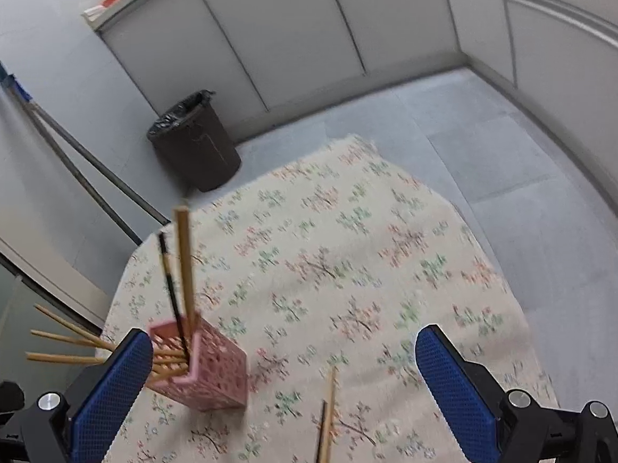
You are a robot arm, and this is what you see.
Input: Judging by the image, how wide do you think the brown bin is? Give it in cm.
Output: 22.9 cm.
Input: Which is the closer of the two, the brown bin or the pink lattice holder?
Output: The pink lattice holder.
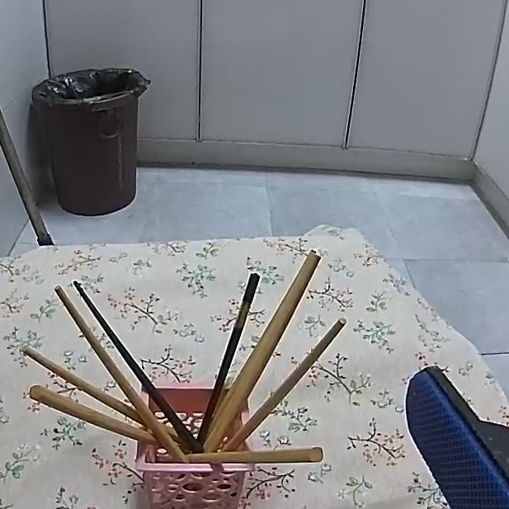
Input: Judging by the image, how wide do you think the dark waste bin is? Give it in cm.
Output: 21.9 cm.
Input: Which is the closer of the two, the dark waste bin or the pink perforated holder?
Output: The pink perforated holder.
